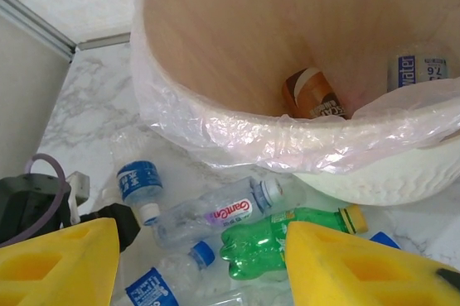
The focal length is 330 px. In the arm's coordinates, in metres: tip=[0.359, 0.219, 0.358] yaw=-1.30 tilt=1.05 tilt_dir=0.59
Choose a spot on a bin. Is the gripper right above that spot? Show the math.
Bin: pixel (210, 130)
Spot straight below the gripper: (352, 286)
Offset right in the image ≈ -0.022 m
Offset up in the image ≈ 0.062 m
Image right, in the arm's axes = (cos(yaw), sin(yaw)) = (cos(-1.30), sin(-1.30)) = (0.267, -0.964)
Image up, in the arm's axes = (-sin(yaw), cos(yaw)) = (0.964, 0.267)
Move = offset right × image right + offset up × image up = -0.022 × (0.267, -0.964) + 0.062 × (0.964, 0.267) = (0.054, 0.038) m
Goal = tip + move = (0.359, 0.219) + (0.054, 0.038) = (0.413, 0.257) m
Distance to move = √(0.054² + 0.038²) = 0.066 m
Lined up (within 0.02 m)? 0.066 ≥ 0.02, so no
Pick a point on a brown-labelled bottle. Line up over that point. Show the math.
Brown-labelled bottle: pixel (315, 94)
Spot straight below the gripper: (352, 286)
Offset right in the image ≈ 0.008 m (as if seen from straight overhead; perspective puts the point's pixel left of the landing spot)
Offset up in the image ≈ 0.205 m
Image right, in the arm's axes = (cos(yaw), sin(yaw)) = (cos(-1.30), sin(-1.30)) = (0.267, -0.964)
Image up, in the arm's axes = (-sin(yaw), cos(yaw)) = (0.964, 0.267)
Move = offset right × image right + offset up × image up = 0.008 × (0.267, -0.964) + 0.205 × (0.964, 0.267) = (0.200, 0.047) m
Goal = tip + move = (0.359, 0.219) + (0.200, 0.047) = (0.559, 0.266) m
Distance to move = √(0.200² + 0.047²) = 0.205 m
Already lined up (within 0.02 m)? 0.205 ≥ 0.02, so no
